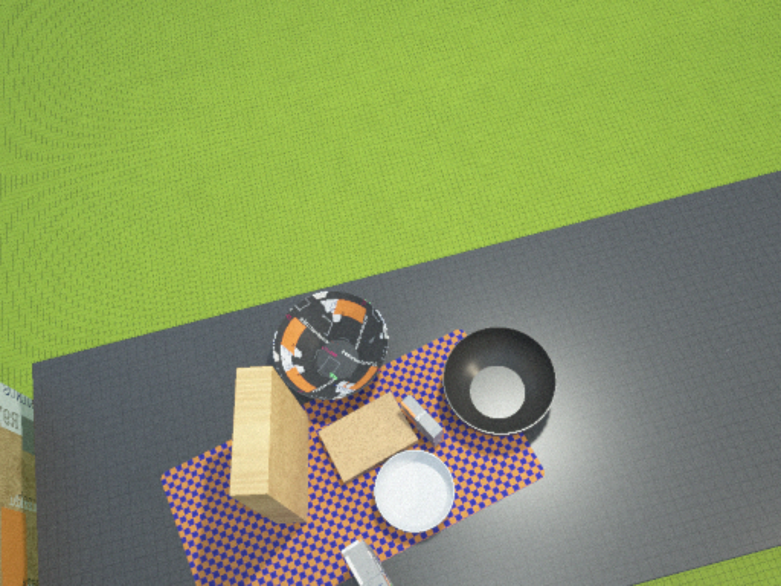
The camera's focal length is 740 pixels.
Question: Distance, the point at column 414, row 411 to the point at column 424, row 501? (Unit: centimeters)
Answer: 13.8

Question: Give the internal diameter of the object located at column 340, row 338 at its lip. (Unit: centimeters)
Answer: 18.2

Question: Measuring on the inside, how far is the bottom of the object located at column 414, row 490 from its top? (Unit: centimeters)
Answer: 3.6

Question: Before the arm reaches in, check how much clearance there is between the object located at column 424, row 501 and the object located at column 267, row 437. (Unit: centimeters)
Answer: 10.9

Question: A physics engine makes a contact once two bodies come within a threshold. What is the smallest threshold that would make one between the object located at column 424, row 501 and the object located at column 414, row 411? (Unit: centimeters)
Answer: 2.0

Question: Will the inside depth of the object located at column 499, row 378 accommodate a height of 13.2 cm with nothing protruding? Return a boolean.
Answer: false

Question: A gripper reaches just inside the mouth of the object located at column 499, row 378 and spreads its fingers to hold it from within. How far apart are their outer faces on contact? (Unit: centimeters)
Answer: 17.0

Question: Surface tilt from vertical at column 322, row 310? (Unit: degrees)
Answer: 36

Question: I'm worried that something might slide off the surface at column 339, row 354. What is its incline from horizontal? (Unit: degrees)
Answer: 0

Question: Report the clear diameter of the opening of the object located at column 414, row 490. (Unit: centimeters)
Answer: 11.7

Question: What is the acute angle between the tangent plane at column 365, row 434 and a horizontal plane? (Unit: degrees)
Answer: 0

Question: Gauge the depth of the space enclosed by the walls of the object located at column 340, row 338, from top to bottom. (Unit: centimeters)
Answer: 7.5

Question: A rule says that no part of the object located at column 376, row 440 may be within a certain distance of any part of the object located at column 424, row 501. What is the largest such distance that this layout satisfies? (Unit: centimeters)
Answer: 1.1

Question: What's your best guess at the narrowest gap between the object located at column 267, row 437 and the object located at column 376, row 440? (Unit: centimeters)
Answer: 1.8

